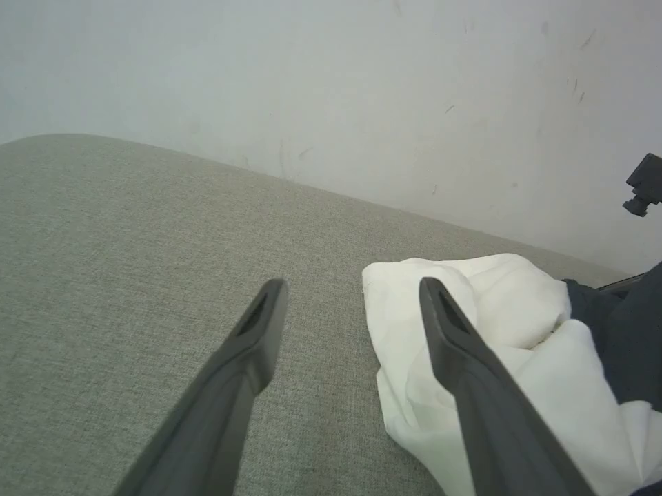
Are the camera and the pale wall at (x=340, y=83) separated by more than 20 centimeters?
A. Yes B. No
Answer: A
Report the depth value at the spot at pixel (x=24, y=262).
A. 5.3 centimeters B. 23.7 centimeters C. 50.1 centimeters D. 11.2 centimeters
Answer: B
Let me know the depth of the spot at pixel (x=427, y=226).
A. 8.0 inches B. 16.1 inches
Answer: B
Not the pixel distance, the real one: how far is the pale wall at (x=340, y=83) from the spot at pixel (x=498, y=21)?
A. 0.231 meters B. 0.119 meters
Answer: A
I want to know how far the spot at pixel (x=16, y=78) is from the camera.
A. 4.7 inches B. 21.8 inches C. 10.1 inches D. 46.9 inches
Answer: B
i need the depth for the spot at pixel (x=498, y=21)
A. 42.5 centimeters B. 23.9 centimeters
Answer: A
